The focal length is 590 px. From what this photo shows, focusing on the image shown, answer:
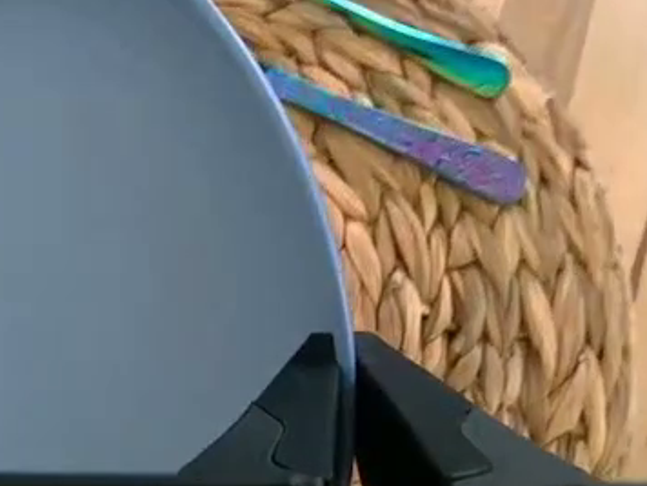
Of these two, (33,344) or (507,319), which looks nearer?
(33,344)

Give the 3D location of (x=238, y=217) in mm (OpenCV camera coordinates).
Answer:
(-16, -5, 110)

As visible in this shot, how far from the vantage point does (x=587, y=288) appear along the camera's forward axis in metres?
0.250

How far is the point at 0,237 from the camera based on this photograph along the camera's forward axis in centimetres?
12.2

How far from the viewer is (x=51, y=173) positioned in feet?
0.386

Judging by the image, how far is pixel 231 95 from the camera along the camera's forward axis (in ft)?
0.347

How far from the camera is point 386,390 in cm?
7.9

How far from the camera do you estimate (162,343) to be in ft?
0.386

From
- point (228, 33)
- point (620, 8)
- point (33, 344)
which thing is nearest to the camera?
point (228, 33)

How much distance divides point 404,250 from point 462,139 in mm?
53

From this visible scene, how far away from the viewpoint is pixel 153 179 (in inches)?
4.47

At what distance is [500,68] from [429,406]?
215 mm

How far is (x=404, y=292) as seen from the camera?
0.226 meters

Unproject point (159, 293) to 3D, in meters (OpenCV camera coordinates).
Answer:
(-0.033, 0.010, 0.117)

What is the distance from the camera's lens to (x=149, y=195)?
11.4cm

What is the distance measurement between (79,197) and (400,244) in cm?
13.8

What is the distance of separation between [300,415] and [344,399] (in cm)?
1.6

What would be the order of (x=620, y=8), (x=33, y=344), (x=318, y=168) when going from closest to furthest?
(x=33, y=344) < (x=318, y=168) < (x=620, y=8)

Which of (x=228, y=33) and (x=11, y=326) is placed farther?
(x=11, y=326)

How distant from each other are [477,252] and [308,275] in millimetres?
148

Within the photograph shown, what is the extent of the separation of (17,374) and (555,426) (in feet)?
0.638

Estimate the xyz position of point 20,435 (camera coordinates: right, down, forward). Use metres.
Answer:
(-0.069, 0.044, 0.126)
